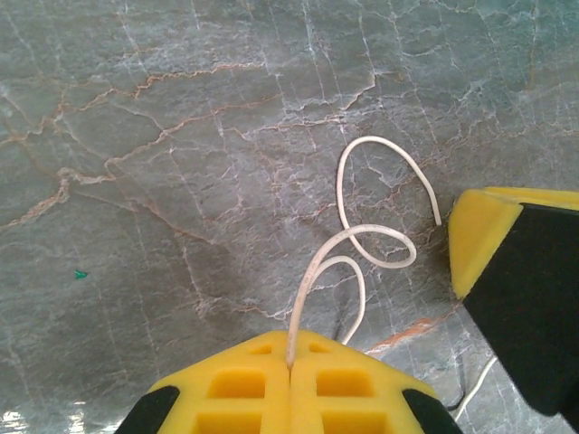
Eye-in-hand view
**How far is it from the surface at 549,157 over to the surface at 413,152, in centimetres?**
7.3 centimetres

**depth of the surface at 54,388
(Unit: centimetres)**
9.8 centimetres

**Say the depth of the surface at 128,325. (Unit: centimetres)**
10.4 centimetres

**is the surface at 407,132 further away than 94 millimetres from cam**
Yes

